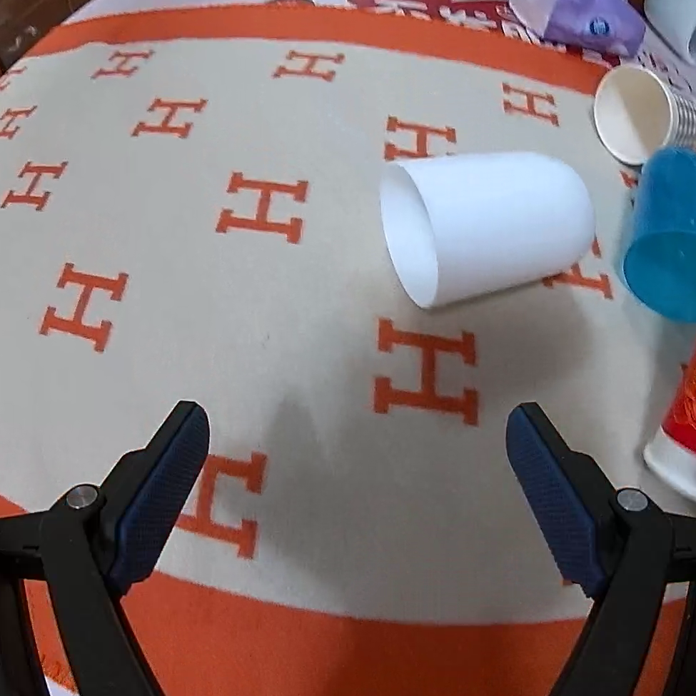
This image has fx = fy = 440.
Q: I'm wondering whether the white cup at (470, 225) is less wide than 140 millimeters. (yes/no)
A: yes
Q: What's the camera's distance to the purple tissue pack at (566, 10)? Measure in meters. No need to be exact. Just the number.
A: 0.34
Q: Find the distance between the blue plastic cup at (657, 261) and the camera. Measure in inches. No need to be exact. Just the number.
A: 8
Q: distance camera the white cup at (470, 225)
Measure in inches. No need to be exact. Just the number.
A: 7
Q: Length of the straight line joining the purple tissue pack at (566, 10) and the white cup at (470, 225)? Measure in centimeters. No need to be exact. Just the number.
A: 36
